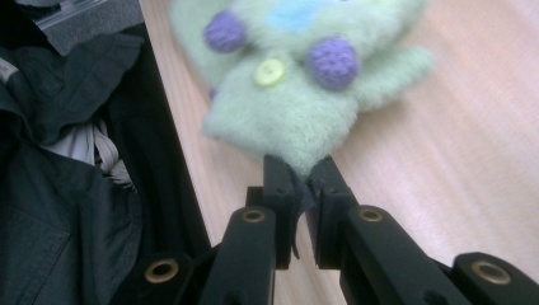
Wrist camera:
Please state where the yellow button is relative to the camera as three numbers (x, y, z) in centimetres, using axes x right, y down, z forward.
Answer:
(0.0, -2.7, 9.0)
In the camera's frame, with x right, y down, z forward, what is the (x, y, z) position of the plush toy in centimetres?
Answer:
(1.1, -2.9, 9.1)
